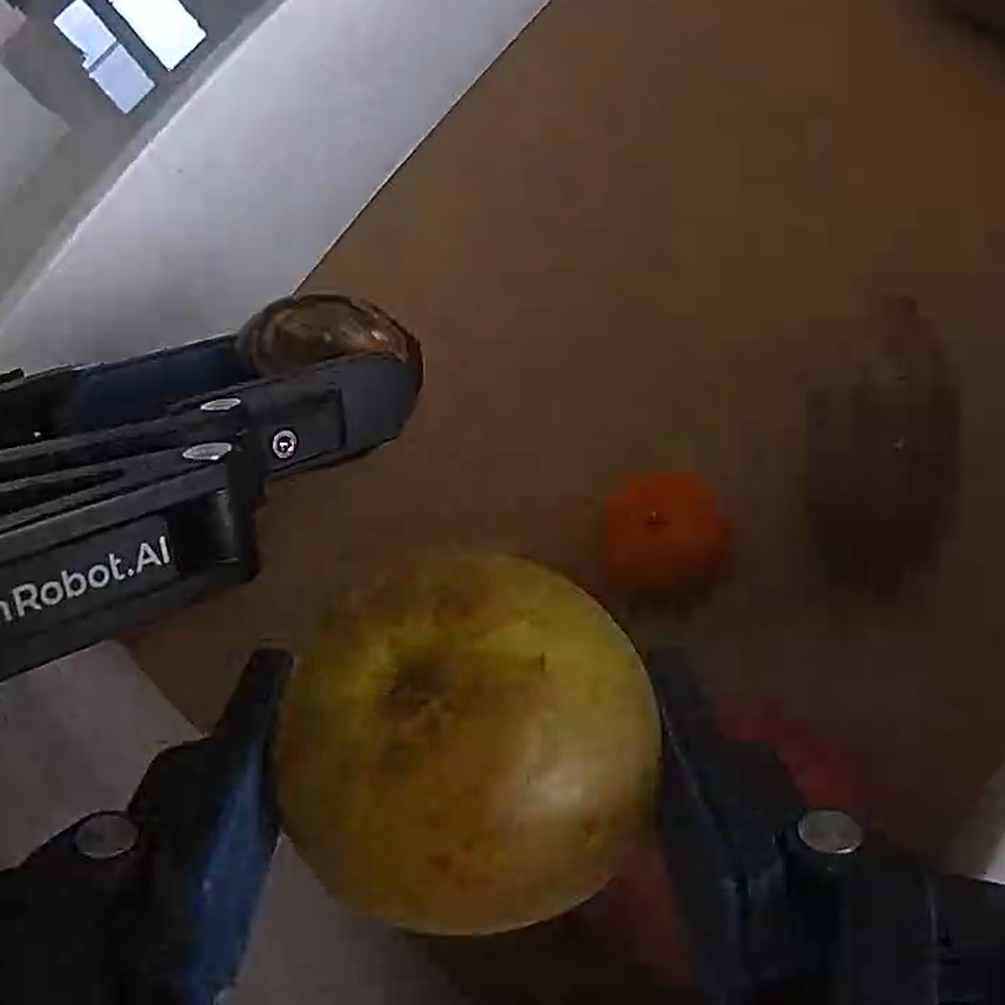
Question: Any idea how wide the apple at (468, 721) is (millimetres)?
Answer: 44 mm

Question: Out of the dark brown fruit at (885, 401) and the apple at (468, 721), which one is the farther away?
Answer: the dark brown fruit

